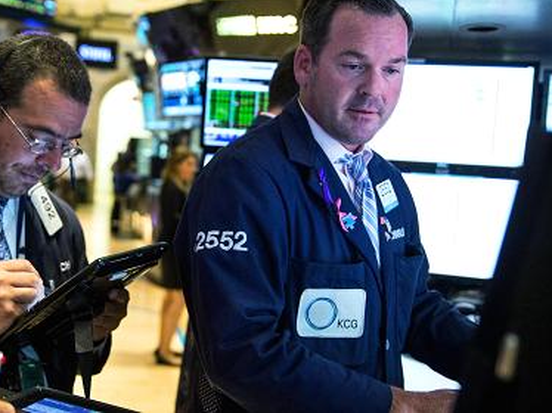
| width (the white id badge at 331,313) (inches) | 3.7 |
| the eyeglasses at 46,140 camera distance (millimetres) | 1871 |
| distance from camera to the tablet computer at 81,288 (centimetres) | 165.8 |
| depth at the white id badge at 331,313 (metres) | 1.688 |
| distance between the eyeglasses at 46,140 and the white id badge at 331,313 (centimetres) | 52.3 |
